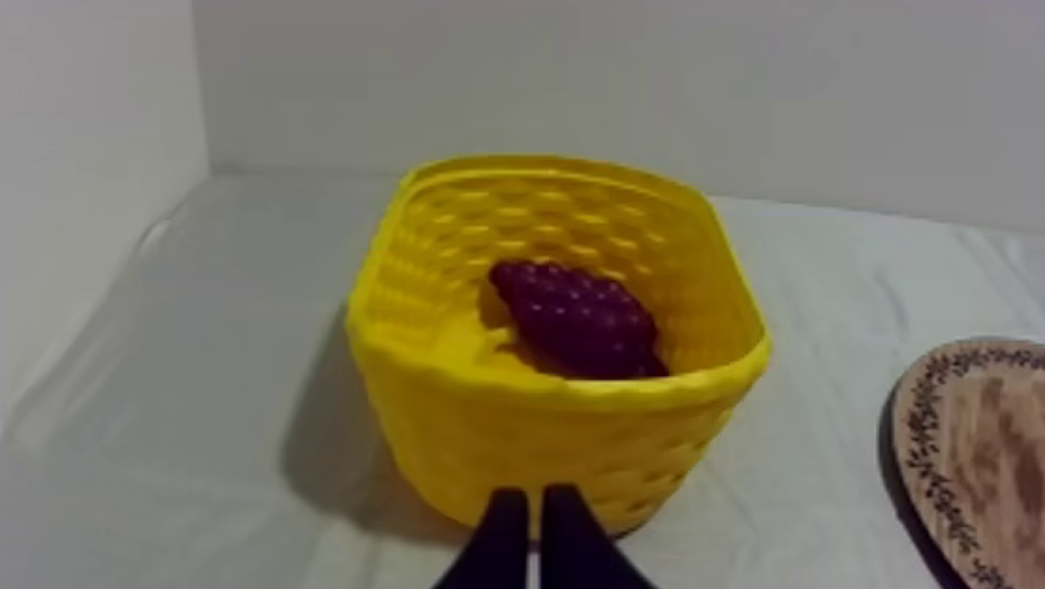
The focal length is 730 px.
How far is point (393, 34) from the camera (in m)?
0.621
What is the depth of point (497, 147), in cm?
67.9
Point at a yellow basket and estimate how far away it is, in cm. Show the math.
Location: (450, 431)
Opposite edges: (347, 335), (770, 351)
Apparent size = √((770 − 347)² + (351 − 335)²) = 423 px
Actual size ≈ 18.0 cm
Depth = focal length × actual size ÷ apparent size = 730 × 18.0 ÷ 423 = 31.1 cm
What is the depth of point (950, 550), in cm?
31.4
